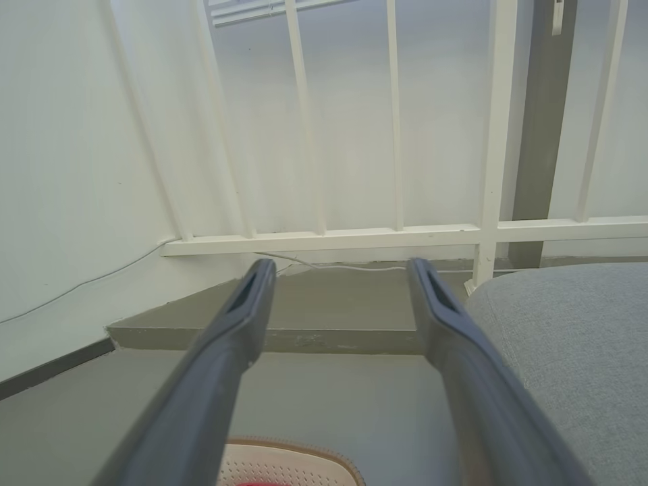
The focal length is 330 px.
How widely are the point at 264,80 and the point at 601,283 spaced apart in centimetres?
89.1

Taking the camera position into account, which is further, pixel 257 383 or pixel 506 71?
pixel 257 383

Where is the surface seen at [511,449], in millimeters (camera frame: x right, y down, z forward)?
(32, 35, 54)

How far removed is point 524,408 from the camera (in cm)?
6.0

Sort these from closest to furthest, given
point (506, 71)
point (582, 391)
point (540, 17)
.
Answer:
1. point (582, 391)
2. point (506, 71)
3. point (540, 17)

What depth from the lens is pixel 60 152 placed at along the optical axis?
74.1 cm

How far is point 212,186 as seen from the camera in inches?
37.73

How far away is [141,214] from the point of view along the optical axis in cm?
87.2

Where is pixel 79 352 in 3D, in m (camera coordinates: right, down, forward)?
(-0.658, 0.296, 0.881)

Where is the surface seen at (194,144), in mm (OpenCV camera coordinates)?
(-354, -267, 899)

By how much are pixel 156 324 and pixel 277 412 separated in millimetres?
437

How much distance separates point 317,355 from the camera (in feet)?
2.639

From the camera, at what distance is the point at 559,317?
340mm

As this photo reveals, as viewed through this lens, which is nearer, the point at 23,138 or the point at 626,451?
the point at 626,451

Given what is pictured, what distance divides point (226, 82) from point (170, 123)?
0.655 ft

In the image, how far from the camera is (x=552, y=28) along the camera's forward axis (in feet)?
2.348

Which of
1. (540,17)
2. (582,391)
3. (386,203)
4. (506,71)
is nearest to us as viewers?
(582,391)

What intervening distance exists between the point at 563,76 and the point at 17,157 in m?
1.253

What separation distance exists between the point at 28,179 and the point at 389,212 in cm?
92.1

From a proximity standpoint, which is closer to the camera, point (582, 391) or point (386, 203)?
point (582, 391)

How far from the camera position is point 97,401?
0.763 metres

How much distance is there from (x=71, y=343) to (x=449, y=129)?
3.856 ft

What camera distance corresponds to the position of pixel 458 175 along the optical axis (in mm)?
952
